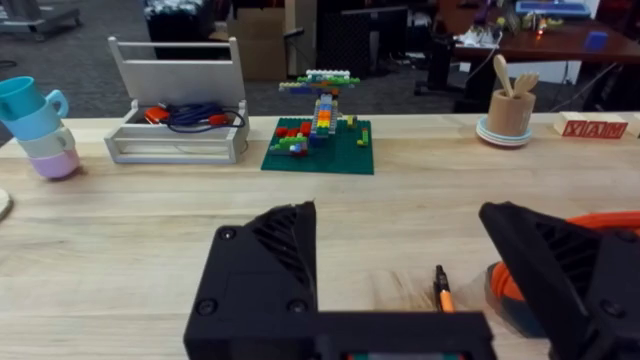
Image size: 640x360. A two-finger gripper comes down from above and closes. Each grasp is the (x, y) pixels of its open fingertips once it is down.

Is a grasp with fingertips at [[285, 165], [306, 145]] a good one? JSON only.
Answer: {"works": true}

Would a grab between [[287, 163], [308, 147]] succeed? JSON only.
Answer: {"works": true}

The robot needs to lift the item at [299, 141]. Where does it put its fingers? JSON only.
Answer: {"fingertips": [[264, 149], [315, 157]]}

